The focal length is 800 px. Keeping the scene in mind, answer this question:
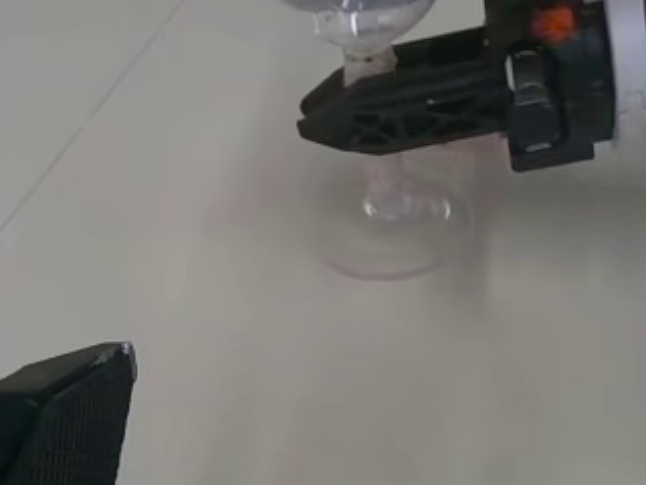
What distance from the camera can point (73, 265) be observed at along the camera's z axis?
0.32 metres

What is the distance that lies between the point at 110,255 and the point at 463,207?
0.14 metres

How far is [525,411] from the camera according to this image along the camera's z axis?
0.24 metres

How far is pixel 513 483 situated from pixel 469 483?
0.50 inches

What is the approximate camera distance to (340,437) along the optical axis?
0.803 feet

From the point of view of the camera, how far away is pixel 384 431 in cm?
24.4

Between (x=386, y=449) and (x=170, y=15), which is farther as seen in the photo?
(x=170, y=15)

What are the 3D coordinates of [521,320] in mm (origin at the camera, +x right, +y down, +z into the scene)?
(68, 27, 269)

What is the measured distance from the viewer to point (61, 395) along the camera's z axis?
0.264 ft

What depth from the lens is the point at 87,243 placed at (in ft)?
1.10

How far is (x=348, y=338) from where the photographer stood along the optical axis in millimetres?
275

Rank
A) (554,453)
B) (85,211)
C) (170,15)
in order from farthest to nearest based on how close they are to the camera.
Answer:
(170,15) > (85,211) > (554,453)

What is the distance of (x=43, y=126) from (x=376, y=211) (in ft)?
0.63

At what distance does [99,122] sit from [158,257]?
4.76 inches

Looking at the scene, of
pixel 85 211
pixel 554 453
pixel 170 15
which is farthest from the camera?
pixel 170 15

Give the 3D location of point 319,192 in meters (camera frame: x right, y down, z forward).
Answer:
(0.000, -0.020, 0.338)

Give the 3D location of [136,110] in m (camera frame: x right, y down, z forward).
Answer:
(-0.094, -0.067, 0.414)

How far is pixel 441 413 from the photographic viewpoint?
246 millimetres

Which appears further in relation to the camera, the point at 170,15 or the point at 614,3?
the point at 170,15

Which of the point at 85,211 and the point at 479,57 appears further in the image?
the point at 85,211

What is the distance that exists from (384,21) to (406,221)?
0.10 meters

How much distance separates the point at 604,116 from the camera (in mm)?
244

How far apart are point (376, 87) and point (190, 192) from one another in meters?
0.12
